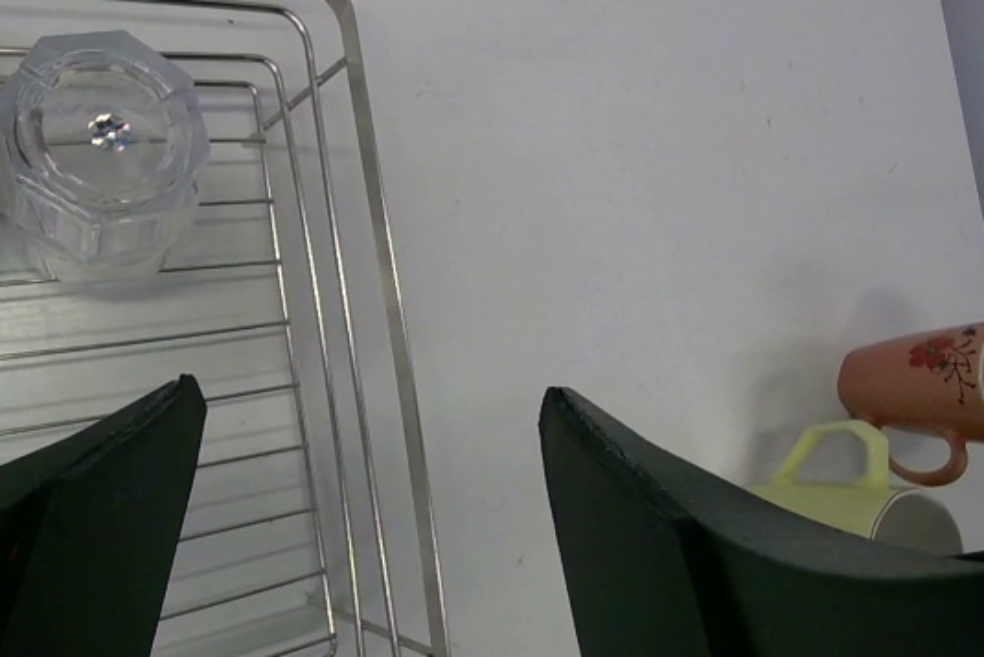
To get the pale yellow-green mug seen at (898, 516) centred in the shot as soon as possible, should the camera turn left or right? right
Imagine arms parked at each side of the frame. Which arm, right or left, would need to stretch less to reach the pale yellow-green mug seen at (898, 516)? right
